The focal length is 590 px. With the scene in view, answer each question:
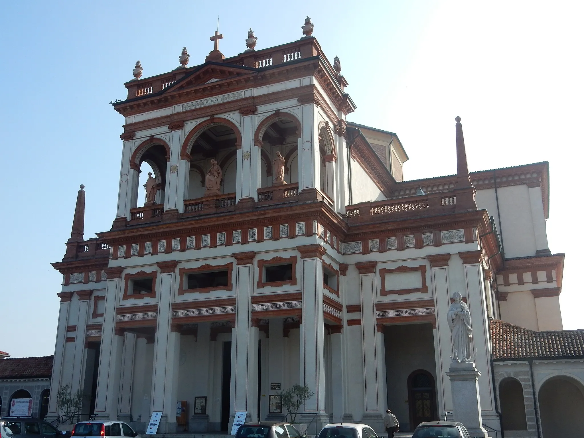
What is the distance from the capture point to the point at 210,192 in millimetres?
27594

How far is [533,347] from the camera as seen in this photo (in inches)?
1006

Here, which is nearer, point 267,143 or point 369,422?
point 369,422

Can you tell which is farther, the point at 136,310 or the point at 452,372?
the point at 136,310

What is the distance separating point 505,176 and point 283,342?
63.4 ft

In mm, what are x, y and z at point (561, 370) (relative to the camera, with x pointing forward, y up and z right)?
(24406, -6246, 11133)

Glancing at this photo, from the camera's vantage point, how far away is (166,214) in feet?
90.4

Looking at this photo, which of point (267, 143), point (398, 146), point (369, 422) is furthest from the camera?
point (398, 146)

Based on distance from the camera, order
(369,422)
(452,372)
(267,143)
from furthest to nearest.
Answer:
(267,143) → (369,422) → (452,372)

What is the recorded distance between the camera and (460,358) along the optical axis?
19.8 metres

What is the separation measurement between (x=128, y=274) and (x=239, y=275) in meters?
5.82

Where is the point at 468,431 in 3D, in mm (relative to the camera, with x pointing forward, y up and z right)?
(18500, -6662, 5520)

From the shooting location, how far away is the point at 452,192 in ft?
87.4

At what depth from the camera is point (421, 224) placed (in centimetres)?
2641

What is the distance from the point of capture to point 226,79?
28266 mm

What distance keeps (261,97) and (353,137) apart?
549 cm

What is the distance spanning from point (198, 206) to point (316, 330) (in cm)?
834

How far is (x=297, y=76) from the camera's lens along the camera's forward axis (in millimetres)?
27266

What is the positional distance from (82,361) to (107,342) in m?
5.14

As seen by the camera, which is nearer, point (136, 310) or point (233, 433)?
point (233, 433)

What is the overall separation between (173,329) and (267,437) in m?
11.0

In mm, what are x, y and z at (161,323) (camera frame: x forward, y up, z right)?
(26172, -4640, -5764)

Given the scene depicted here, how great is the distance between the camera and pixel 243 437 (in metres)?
16.2
